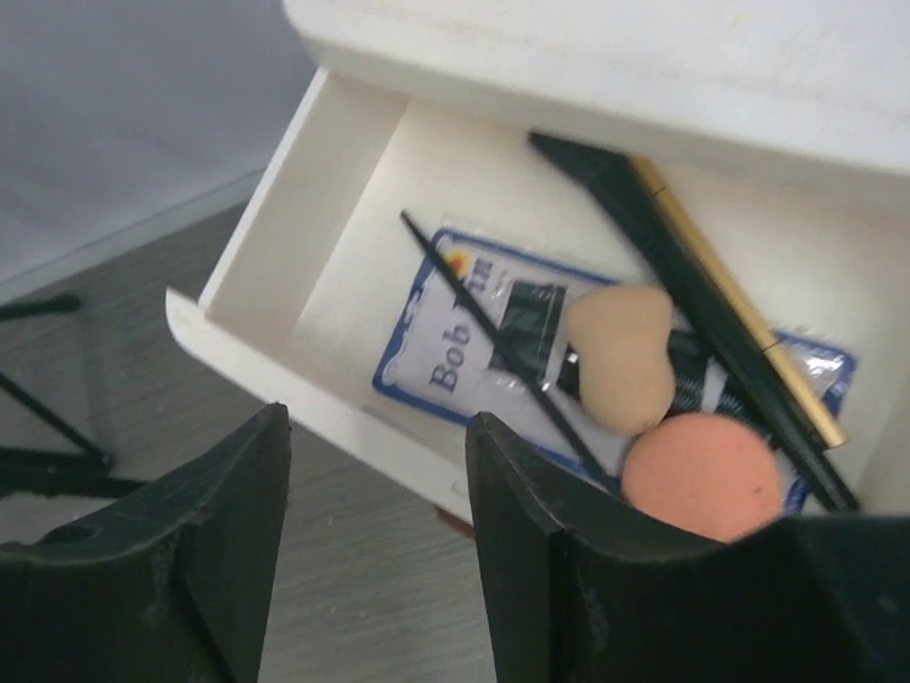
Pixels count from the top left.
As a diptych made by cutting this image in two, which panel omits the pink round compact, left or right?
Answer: left
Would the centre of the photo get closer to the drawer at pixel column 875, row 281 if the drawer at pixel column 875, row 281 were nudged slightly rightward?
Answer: no
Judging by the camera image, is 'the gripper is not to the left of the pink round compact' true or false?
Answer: false
